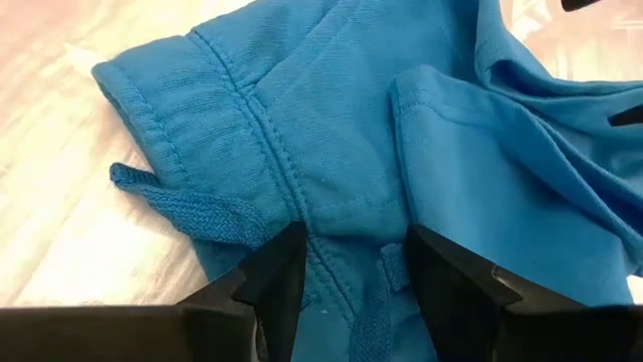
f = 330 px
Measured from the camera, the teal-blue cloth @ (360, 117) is 5 inches away.
